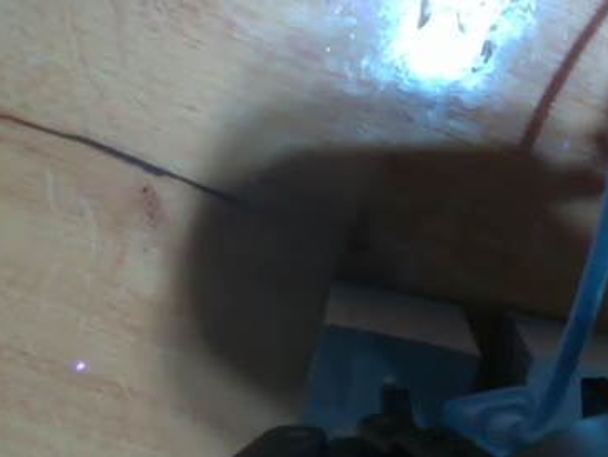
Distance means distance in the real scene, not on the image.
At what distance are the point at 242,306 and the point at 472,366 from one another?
0.309 feet

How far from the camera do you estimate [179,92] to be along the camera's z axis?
270mm

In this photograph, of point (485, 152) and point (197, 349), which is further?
point (197, 349)

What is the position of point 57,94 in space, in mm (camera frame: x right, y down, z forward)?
(-86, -47, 274)

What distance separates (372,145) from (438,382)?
0.288ft

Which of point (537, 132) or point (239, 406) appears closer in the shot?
point (537, 132)

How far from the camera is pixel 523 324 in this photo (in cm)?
25.8

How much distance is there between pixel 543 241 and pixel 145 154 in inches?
5.77

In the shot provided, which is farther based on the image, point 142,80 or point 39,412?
point 39,412

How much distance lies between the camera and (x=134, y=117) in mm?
273

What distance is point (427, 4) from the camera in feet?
0.841

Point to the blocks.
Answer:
[390, 346]

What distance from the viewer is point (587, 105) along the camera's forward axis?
25.7 centimetres

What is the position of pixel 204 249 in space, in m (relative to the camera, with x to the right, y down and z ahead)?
(-0.036, 0.008, 0.279)

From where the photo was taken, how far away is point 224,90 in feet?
0.881

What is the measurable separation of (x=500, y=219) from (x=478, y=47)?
0.061 m

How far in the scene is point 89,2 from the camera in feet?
0.878

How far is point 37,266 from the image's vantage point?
11.28 inches
